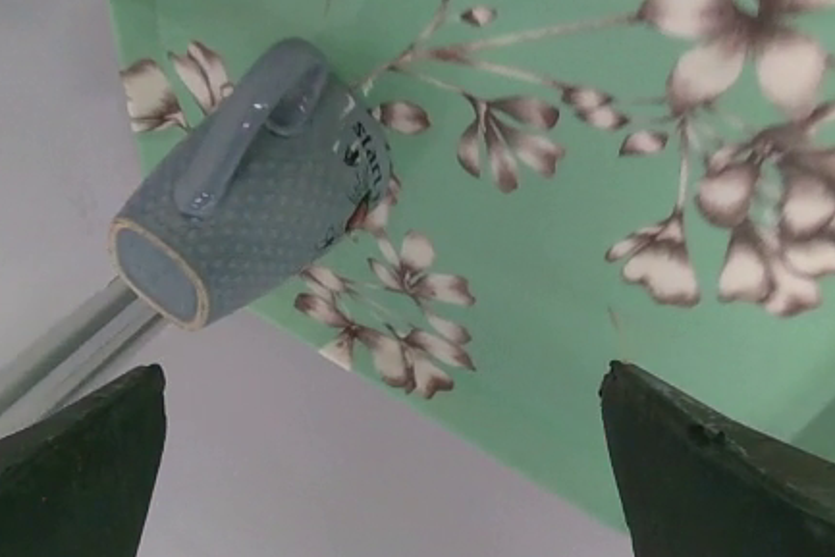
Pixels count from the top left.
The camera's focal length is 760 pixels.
Q: Find x, y, z, in centimeters, such that the grey dotted mug is at the fingertip point plus (x, y, z) along the camera axes x forward, y left, z up.
A: (9.2, 4.2, 5.0)
